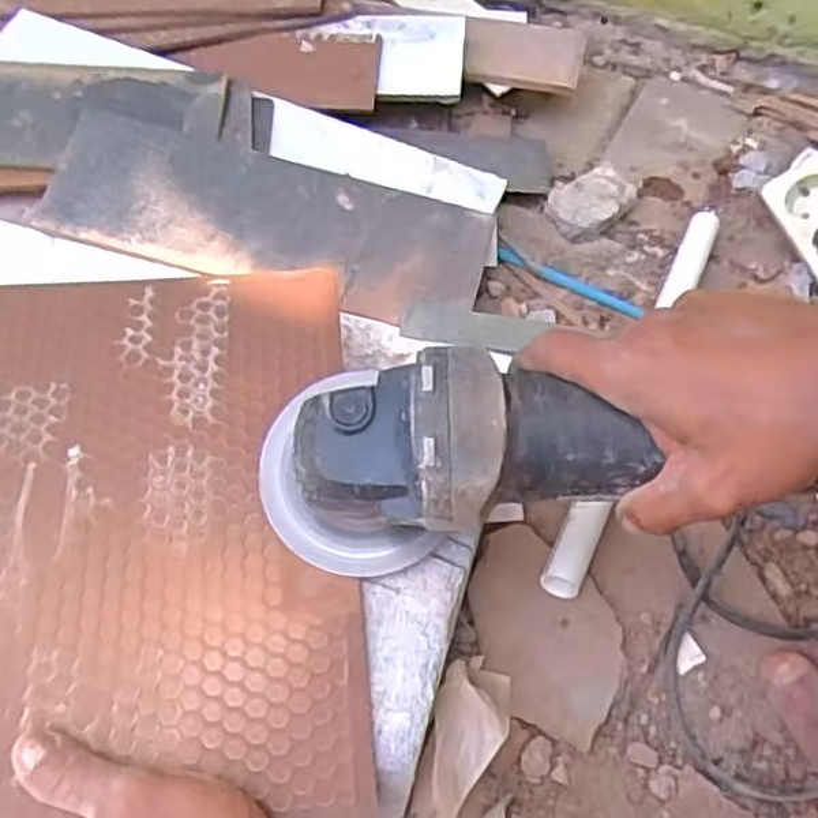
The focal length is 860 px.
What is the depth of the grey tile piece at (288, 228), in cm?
58.4
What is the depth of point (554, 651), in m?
0.474
